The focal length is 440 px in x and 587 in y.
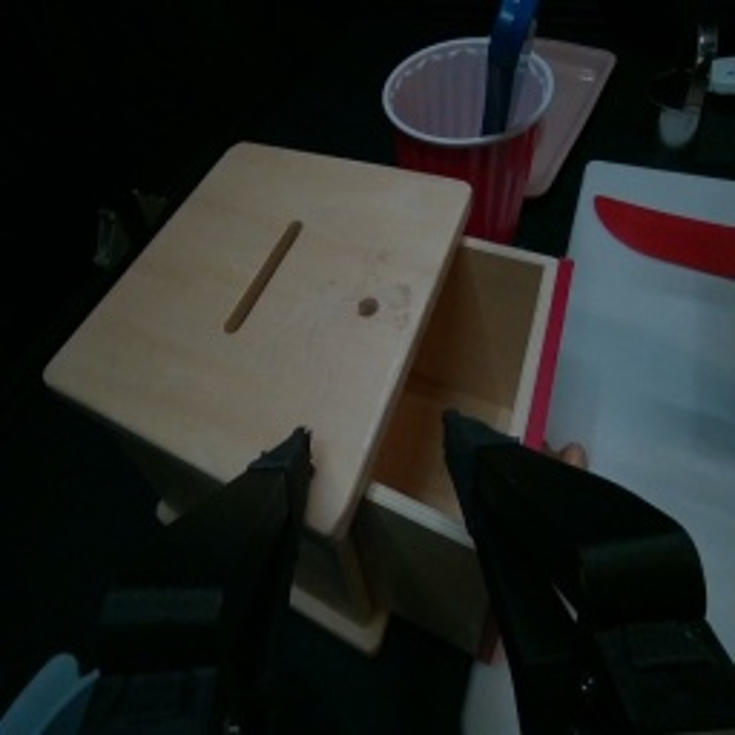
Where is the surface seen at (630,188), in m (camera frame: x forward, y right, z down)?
(0.320, 0.192, -0.103)

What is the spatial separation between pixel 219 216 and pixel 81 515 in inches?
6.28

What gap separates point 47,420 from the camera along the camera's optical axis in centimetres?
29.7

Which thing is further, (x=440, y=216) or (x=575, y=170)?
(x=575, y=170)

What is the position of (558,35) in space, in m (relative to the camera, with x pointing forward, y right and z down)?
(0.450, 0.196, -0.262)

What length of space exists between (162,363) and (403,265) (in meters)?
0.098

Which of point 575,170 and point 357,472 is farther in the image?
point 575,170

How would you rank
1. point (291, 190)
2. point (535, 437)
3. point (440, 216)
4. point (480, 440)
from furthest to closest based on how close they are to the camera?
1. point (291, 190)
2. point (440, 216)
3. point (535, 437)
4. point (480, 440)

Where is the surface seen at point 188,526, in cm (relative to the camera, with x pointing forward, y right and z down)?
(8.9, -3.6, 2.3)

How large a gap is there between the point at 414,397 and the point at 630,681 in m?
0.189

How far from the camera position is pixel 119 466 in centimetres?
27.0

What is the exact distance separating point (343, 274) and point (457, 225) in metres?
0.051

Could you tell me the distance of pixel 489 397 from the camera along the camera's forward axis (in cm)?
23.9

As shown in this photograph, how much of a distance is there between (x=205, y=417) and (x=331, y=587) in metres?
0.074

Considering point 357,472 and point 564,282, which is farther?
point 564,282

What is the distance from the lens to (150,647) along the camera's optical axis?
0.225 feet

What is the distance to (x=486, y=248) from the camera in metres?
0.189

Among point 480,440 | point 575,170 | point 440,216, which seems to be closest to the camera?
point 480,440

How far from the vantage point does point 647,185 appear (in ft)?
1.043

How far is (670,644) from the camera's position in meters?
0.069

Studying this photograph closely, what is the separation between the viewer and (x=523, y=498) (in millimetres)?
91

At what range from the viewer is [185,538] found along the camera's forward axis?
8.5 cm

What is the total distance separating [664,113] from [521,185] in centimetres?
16.6
